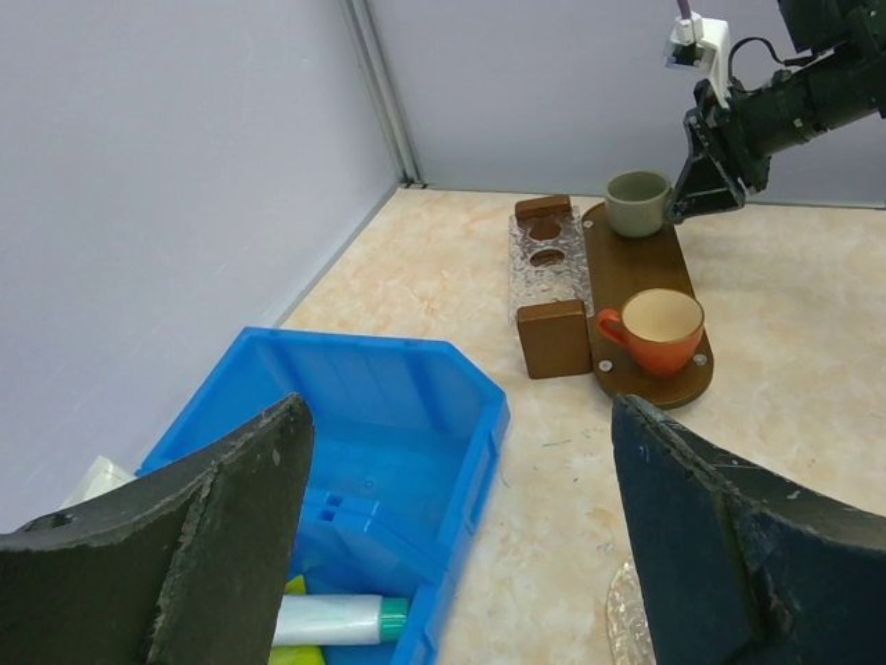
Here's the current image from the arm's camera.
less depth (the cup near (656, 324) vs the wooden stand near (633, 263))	The cup
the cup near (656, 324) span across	7 centimetres
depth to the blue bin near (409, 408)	53 centimetres
